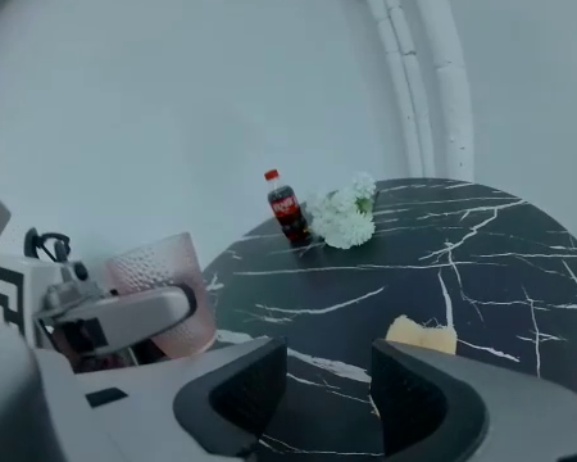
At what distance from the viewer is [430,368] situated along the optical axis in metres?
0.054

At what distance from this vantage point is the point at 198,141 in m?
0.712

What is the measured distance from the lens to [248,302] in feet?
1.084

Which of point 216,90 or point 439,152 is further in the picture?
point 216,90

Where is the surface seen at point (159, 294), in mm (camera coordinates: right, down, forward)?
(-82, 38, 112)

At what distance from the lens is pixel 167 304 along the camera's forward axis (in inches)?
4.43

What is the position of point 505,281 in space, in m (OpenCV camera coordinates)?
(0.249, 0.056, 0.134)

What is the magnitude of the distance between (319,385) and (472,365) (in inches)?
6.09

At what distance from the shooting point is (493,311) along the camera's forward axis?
0.121 m

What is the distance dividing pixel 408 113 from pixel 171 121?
2.787ft

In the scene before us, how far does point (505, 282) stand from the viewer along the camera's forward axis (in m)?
0.133

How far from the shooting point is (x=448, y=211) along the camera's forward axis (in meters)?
0.296

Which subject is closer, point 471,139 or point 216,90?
point 471,139

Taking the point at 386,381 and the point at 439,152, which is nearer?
the point at 386,381

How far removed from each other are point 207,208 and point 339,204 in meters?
0.642

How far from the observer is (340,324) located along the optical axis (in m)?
0.211

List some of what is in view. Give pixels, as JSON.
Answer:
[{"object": "pale yellow sponge", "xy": [423, 334]}]

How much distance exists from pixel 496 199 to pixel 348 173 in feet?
2.146
